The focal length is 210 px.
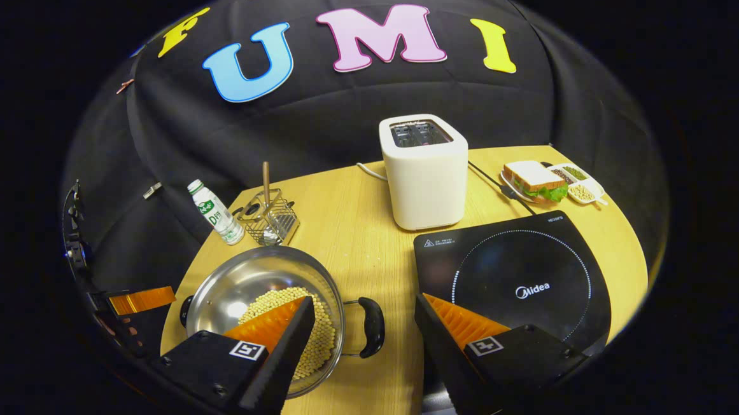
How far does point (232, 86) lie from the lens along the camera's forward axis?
43.9cm

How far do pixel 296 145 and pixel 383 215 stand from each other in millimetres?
461

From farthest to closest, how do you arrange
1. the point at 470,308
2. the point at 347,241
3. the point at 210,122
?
the point at 210,122
the point at 347,241
the point at 470,308

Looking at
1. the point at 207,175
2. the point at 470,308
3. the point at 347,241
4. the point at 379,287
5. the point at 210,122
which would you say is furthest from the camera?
the point at 207,175

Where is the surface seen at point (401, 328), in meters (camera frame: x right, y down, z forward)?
(0.043, 0.177, 0.219)

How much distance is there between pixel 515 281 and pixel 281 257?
0.324m

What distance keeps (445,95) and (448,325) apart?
28.03 inches

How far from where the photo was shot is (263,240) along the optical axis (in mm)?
377

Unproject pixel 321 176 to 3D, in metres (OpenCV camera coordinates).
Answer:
(-0.142, -0.104, 0.595)

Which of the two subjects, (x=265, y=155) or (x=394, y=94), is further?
(x=265, y=155)

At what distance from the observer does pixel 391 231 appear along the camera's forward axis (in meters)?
0.366

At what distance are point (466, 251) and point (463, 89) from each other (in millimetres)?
626

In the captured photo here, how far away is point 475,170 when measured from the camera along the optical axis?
46.3 centimetres

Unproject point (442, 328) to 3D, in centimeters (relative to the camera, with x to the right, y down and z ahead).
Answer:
(4.2, 7.7, 9.0)

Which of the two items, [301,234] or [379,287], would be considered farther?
[301,234]

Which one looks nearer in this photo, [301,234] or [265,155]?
[301,234]

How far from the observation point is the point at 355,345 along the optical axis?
20.9 cm

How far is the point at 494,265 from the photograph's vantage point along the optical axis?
0.701 feet

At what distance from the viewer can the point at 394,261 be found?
0.314m

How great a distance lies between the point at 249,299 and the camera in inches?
10.64

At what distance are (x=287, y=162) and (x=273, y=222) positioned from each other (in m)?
0.396

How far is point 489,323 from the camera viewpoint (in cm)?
8.4

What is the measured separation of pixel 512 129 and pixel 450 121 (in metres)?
0.304
